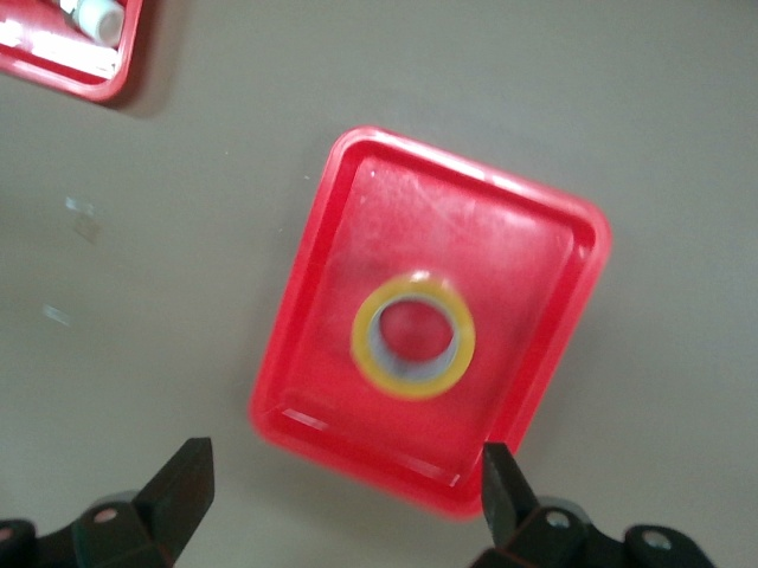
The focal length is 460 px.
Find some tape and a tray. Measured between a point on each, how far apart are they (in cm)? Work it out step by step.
Tape: pixel (368, 348), depth ≈ 45.6 cm
Tray: pixel (355, 226), depth ≈ 45.3 cm
Difference across the image ≈ 12.1 cm
Depth difference = 45.6 − 45.3 = 0.3 cm
Straight-line distance = √(difference across the image² + depth difference²) = √(12.1² + 0.3²) = 12.1 cm
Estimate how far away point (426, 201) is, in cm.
43.9
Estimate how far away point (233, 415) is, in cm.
51.0
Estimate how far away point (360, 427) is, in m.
0.487
